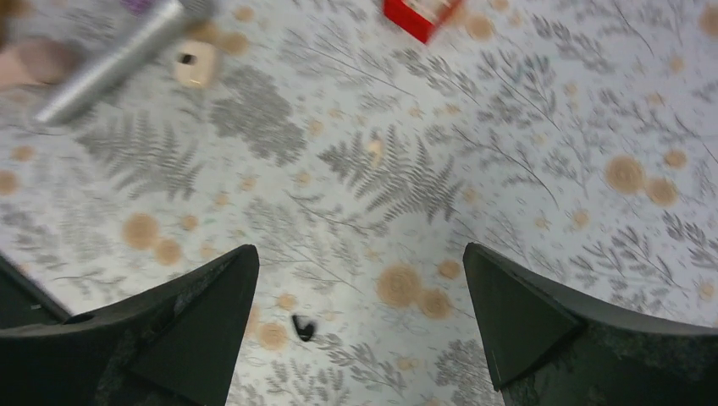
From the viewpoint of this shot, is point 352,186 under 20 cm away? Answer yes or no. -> no
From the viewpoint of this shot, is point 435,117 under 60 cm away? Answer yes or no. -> yes
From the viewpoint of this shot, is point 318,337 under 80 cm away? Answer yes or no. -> yes
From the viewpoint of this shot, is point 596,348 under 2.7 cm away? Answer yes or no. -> no
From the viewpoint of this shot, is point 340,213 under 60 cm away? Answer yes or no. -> yes
